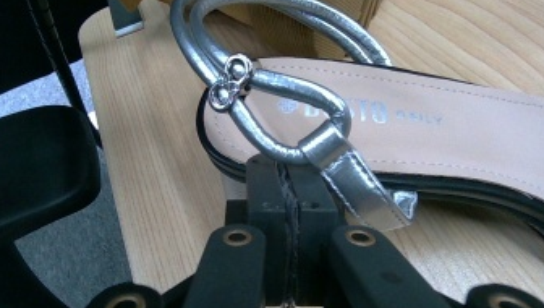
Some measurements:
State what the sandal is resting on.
The sandal is resting on a wooden tabletop.
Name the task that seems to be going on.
Gripping or manipulating a sandal's strap.
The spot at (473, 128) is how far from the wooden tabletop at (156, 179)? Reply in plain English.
My estimate is 13.4 cm.
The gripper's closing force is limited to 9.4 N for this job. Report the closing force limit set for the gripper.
9.4 N
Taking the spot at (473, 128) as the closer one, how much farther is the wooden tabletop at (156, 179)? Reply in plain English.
4.5 cm.
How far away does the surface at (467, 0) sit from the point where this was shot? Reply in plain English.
The surface at (467, 0) sits about 21.6 cm away.
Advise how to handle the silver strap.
Grip it gently and avoid yanking it.
